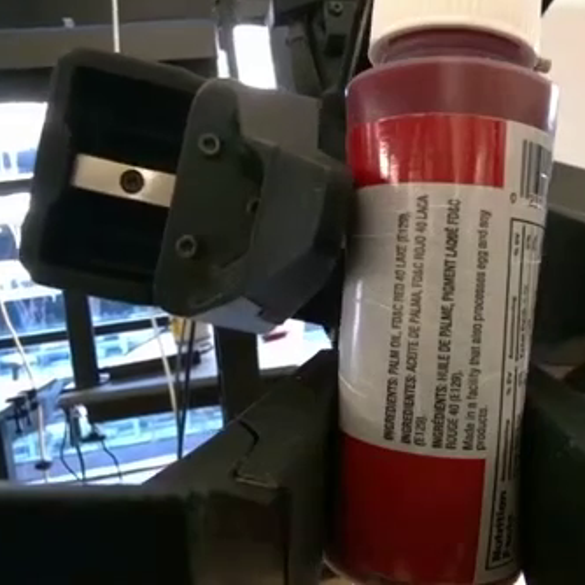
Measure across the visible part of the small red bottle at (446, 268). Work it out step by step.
True size ≈ 2.8 cm
Edge pixels: (348, 265), (539, 272)
Apparent size = sqrt((539 - 348)^2 + (272 - 265)^2) = 191 px
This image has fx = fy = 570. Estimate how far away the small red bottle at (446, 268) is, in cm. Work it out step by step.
Depth = focal length * true size / apparent size = 570 * 2.8 / 191 = 8.4 cm
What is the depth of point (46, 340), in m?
3.03
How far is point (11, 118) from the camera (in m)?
3.04
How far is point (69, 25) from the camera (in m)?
3.08
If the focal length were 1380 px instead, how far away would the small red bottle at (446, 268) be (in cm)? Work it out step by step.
Depth = focal length * true size / apparent size = 1380 * 2.8 / 191 = 20.2 cm
